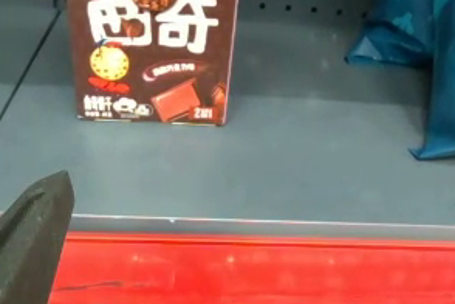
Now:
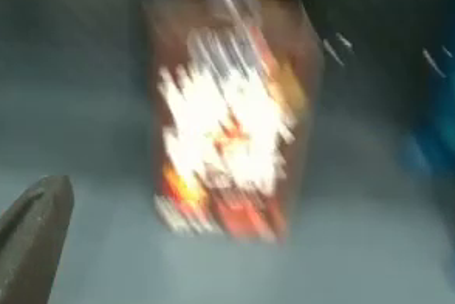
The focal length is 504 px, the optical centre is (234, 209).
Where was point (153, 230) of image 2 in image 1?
[70, 123]
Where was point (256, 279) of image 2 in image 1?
[196, 166]
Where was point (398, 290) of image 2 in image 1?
[359, 170]
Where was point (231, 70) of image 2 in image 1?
out of view
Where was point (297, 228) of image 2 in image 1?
[240, 118]
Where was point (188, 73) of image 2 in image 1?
out of view
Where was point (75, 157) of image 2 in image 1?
out of view
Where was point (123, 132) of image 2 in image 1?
[30, 37]
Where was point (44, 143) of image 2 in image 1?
out of view
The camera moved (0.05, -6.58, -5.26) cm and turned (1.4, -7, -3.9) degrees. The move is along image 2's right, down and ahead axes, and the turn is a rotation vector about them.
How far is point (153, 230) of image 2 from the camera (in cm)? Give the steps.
Match in image 1: (70, 123)
Lens distortion: small
Corrected for the turn = (70, 123) rotated by (-1.4, 7, 3.9) degrees = (142, 130)
Parallax in y = 130 − 230 = -100 px
Pixels from centre = 130 − 209 = -79 px
Depth = (focal length × move down − pixels from centre × move ahead) / parallax = (504 × (-6.58) − (-79) × (-5.26)) / (-100) = (-3316.32 − 415.54) / (-100) = -3731.86 / (-100) = 37.3 cm
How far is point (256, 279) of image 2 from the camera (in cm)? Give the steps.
Match in image 1: (196, 166)
Lens distortion: small
Corrected for the turn = (196, 166) rotated by (-1.4, 7, 3.9) degrees = (260, 178)
Parallax in y = 178 − 279 = -101 px
Pixels from centre = 178 − 209 = -31 px
Depth = (focal length × move down − pixels from centre × move ahead) / parallax = (504 × (-6.58) − (-31) × (-5.26)) / (-101) = (-3316.32 − 163.06) / (-101) = -3479.38 / (-101) = 34.4 cm
